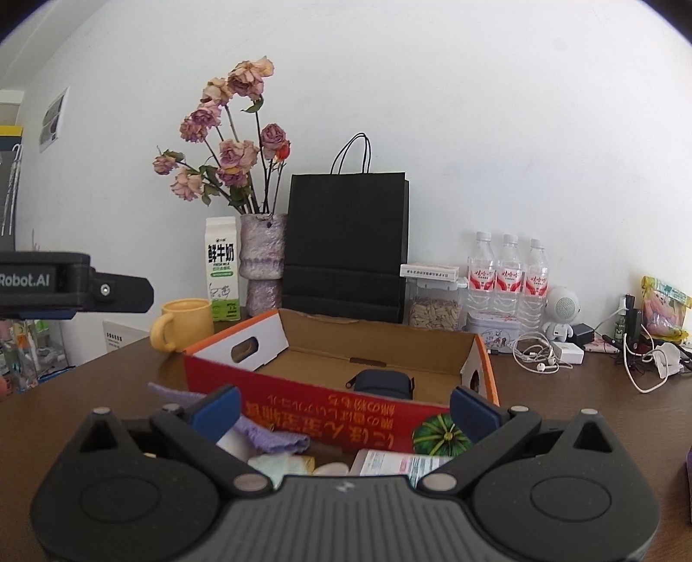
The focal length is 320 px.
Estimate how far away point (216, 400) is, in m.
0.104
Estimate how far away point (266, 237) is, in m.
0.669
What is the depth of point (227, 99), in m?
0.548
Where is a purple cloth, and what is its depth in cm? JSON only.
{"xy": [264, 435], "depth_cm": 23.0}
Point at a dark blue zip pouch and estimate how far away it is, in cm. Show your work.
Location: (383, 383)
Edges: (353, 377), (414, 387)
Apparent span = sqrt((414 - 353)**2 + (387 - 377)**2) = 62 px
Actual span ~ 7.7 cm
Depth = focal length * actual span / apparent span = 320 * 7.7 / 62 = 39.7 cm
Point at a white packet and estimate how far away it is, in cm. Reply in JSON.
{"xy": [389, 467], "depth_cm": 21.3}
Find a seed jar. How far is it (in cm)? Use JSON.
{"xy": [435, 309], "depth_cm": 60.0}
